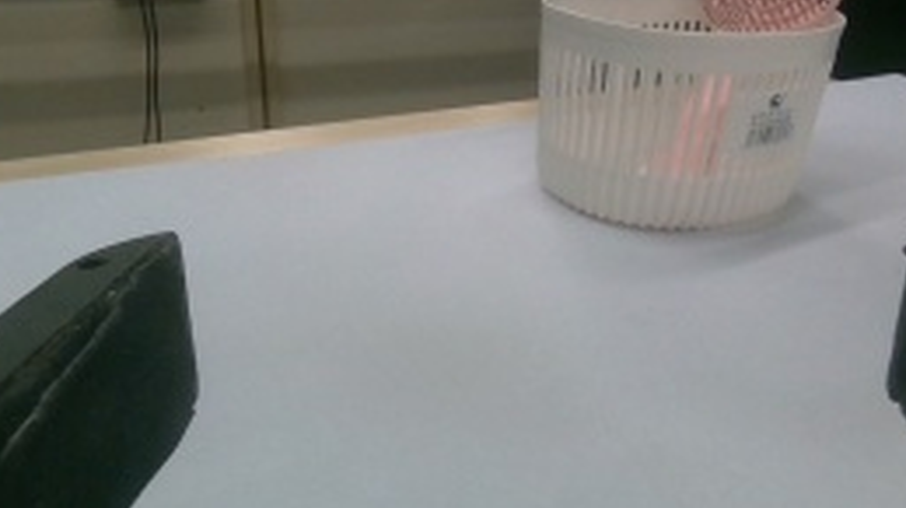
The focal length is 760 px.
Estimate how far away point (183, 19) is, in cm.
139.0
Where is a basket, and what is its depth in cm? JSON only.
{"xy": [683, 110], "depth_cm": 34.6}
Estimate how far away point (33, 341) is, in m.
0.067
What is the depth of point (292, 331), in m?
0.290
